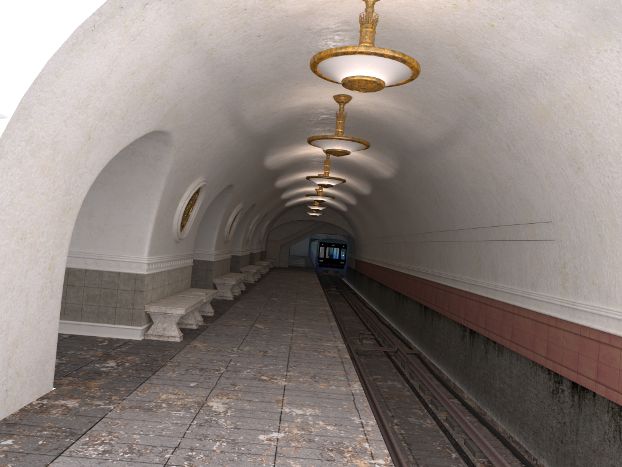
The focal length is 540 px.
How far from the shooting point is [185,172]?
8441 mm

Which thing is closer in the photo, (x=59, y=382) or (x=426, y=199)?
(x=59, y=382)

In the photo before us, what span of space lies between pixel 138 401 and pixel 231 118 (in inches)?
178

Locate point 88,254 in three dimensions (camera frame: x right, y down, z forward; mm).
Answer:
(-3298, 310, 7981)

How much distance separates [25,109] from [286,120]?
20.7ft

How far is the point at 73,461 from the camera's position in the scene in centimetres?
370

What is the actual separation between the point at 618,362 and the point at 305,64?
16.2 feet

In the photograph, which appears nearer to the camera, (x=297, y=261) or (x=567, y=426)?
(x=567, y=426)

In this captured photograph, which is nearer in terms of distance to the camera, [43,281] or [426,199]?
[43,281]

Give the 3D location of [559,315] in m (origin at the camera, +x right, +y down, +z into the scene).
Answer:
(3.10, 1.03, 6.72)

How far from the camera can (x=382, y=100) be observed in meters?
8.40

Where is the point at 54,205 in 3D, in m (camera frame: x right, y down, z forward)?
(-2.28, -0.25, 4.80)

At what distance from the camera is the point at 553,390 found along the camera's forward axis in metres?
6.99

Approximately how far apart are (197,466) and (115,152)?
10.8 ft

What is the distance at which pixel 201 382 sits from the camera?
5951mm

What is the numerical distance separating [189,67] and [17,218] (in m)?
2.32

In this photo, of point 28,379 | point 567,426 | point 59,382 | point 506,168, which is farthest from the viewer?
point 506,168

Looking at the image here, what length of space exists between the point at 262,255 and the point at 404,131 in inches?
908

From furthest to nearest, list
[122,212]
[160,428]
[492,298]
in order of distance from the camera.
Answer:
[492,298], [122,212], [160,428]

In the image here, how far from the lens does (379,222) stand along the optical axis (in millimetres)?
20890

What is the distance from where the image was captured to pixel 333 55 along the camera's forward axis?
4.56 metres

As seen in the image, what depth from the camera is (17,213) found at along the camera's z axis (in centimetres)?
422

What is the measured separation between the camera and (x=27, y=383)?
474cm
